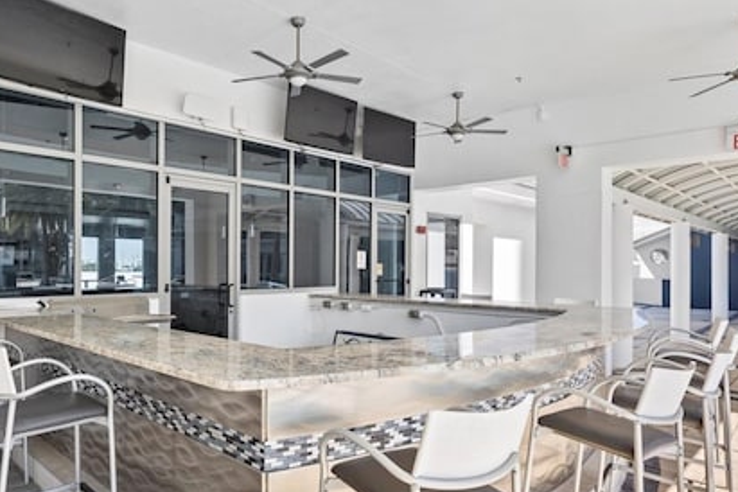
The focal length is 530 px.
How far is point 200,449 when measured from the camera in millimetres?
2036

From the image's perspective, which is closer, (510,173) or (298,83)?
(298,83)

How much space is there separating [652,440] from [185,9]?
4471 mm

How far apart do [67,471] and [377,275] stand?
570cm

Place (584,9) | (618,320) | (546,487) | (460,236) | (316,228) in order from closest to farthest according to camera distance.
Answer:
1. (546,487)
2. (618,320)
3. (584,9)
4. (316,228)
5. (460,236)

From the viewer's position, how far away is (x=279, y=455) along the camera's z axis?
6.01 ft

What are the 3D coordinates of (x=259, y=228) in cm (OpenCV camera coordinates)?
(-134, -20, 633)

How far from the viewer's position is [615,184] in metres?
8.30

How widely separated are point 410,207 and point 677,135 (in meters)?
3.58

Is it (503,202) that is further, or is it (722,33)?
(503,202)

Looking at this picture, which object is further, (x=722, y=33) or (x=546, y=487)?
(x=722, y=33)

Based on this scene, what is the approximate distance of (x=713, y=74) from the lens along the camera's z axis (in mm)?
5889

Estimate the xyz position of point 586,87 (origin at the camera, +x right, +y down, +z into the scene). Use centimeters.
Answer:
(248, -183, 678)

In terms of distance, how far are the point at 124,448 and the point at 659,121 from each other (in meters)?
6.40

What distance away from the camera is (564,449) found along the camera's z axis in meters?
3.07

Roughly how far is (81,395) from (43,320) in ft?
3.34

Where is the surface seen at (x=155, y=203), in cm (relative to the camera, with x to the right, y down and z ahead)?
(-217, -42, 520)

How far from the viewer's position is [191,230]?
5.56 metres

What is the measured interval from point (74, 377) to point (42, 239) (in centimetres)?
296

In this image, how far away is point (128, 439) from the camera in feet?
7.94

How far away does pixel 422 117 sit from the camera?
809 cm

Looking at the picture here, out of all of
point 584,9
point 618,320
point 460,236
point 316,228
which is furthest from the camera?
point 460,236

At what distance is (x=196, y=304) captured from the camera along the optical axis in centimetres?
561
